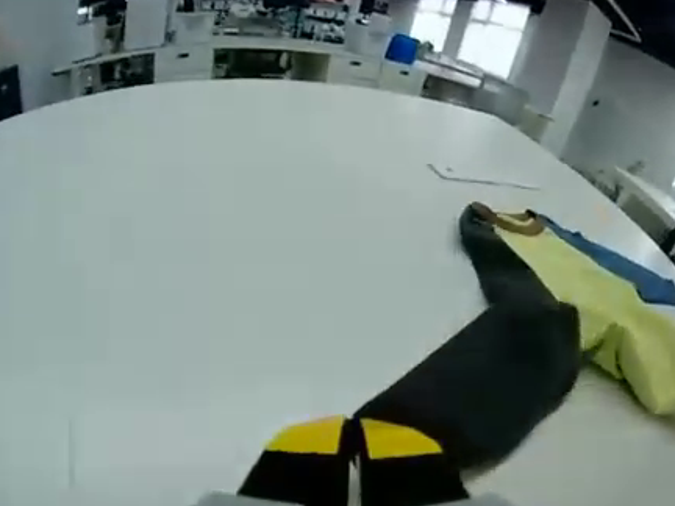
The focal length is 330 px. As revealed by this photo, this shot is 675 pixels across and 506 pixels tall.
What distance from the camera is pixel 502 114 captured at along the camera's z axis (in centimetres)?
239.2

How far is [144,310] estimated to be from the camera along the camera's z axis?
0.695 feet

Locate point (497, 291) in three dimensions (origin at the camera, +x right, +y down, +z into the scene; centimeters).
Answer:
(14.7, 3.3, 27.6)

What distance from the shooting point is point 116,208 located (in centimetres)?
29.5

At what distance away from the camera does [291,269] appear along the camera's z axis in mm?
272

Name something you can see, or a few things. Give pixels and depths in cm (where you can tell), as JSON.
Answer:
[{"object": "garment", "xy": [617, 319]}, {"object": "white table", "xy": [114, 258], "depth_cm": 24.3}, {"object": "dark sleeve", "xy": [491, 383], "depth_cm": 16.0}]

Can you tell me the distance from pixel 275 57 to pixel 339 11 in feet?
10.383

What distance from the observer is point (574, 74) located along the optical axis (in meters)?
3.074

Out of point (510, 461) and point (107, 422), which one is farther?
point (510, 461)

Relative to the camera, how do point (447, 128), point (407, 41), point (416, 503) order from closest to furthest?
point (416, 503) < point (447, 128) < point (407, 41)

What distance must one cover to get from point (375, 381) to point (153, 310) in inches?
6.59

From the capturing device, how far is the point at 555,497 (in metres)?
0.142

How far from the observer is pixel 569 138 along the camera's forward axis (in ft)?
13.217

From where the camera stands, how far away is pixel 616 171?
1.760 meters

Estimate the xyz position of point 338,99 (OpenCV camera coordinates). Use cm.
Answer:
(-0.1, -39.0, 77.0)

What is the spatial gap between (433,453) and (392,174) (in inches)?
16.53

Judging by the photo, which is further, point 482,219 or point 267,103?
point 267,103

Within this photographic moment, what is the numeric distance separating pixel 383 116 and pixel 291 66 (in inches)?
100.63
